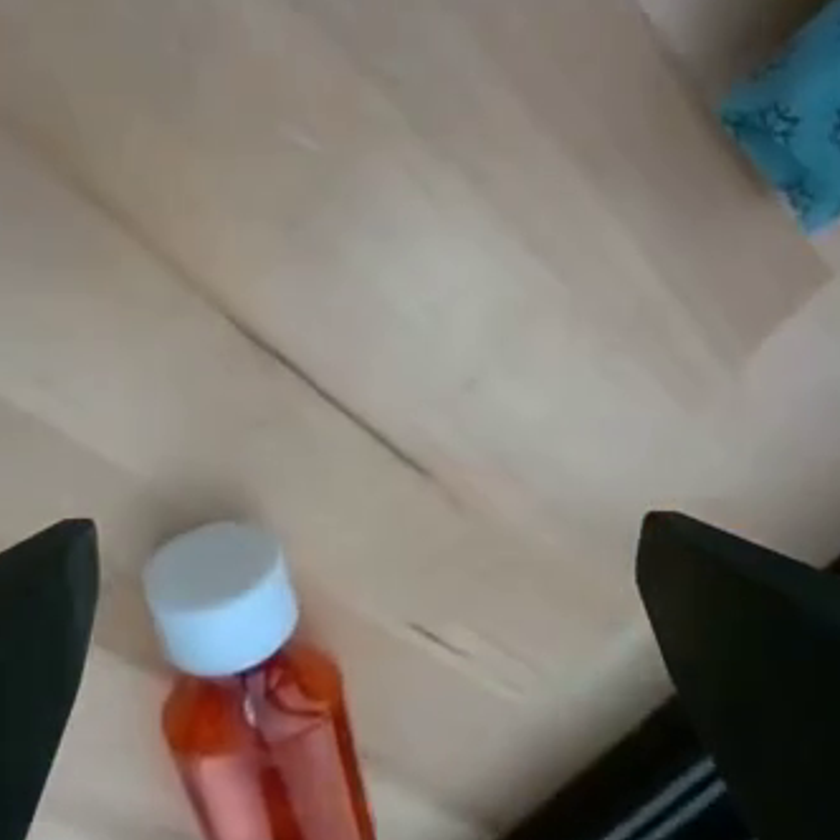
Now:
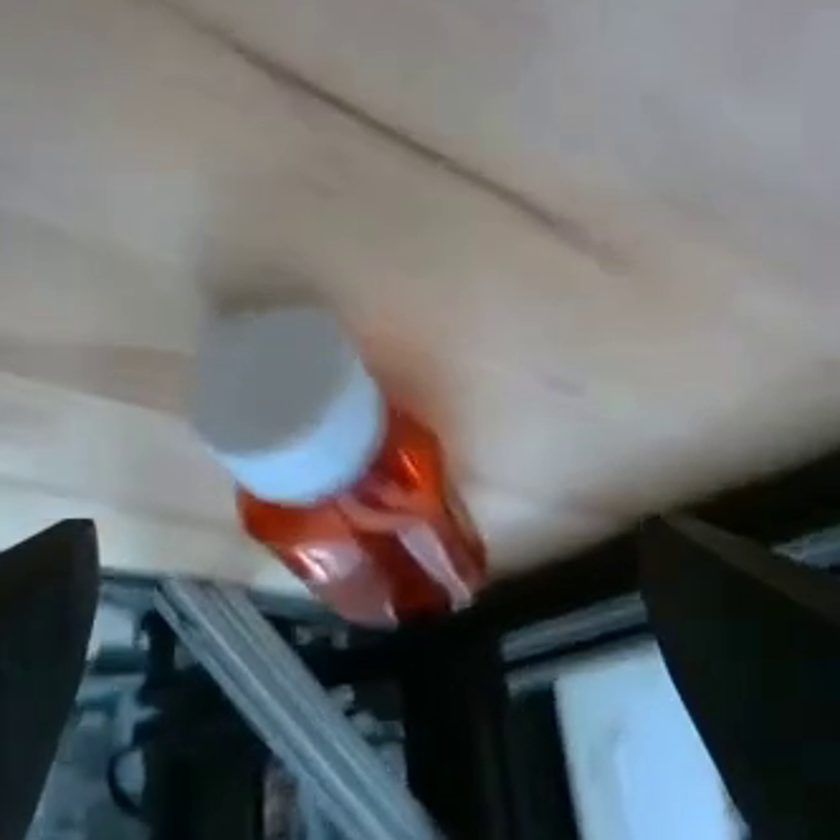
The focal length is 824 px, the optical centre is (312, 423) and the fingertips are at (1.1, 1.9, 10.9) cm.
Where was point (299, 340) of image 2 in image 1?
[239, 538]
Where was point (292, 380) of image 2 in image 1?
[233, 562]
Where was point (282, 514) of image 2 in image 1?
[207, 699]
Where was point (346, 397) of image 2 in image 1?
[274, 577]
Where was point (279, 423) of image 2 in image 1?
[222, 586]
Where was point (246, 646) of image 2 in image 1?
out of view
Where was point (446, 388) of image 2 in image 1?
[353, 646]
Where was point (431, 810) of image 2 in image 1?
out of view
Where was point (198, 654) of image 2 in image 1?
out of view
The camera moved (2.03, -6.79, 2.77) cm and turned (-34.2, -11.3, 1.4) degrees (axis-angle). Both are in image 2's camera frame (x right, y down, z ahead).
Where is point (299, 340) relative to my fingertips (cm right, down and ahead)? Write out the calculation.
Same point in image 1: (239, 538)
Lens distortion: small
Corrected for the turn = (239, 538) rotated by (34.2, 11.3, -1.4) degrees = (405, 14)
Shift in y = 14 - 340 = -326 px
Pixels from centre = 14 - 423 = -409 px
Depth = (focal length * move down - pixels from centre * move ahead) / shift = (824 * (-6.79) - (-409) * 2.77) / (-326) = (-5594.96 - (-1132.93)) / (-326) = -4462.03 / (-326) = 13.7 cm
Right of the camera = (x - centre x) * depth / focal length = (299 - 312) * 13.7 / 824 = -0.2 cm
Down from the camera = (y - centre y) * depth / focal length = (340 - 423) * 13.7 / 824 = -1.4 cm
Offset = (right, down, depth) - fingertips = (-0.2, -1.4, 13.7) - (1.1, 1.9, 10.9) = (-1.3, -3.3, 2.8) cm
Would the fingertips close on that exact spot? no
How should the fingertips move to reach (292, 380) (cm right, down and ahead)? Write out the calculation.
Same point in image 1: (233, 562)
Lens distortion: small
Corrected for the turn = (233, 562) rotated by (34.2, 11.3, -1.4) degrees = (399, 43)
Shift in y = 43 - 380 = -337 px
Pixels from centre = 43 - 423 = -380 px
Depth = (focal length * move down - pixels from centre * move ahead) / shift = (824 * (-6.79) - (-380) * 2.77) / (-337) = (-5594.96 - (-1052.6)) / (-337) = -4542.36 / (-337) = 13.5 cm
Right of the camera = (x - centre x) * depth / focal length = (292 - 312) * 13.5 / 824 = -0.3 cm
Down from the camera = (y - centre y) * depth / focal length = (380 - 423) * 13.5 / 824 = -0.7 cm
Offset = (right, down, depth) - fingertips = (-0.3, -0.7, 13.5) - (1.1, 1.9, 10.9) = (-1.4, -2.6, 2.6) cm
Would the fingertips close on that exact spot? no
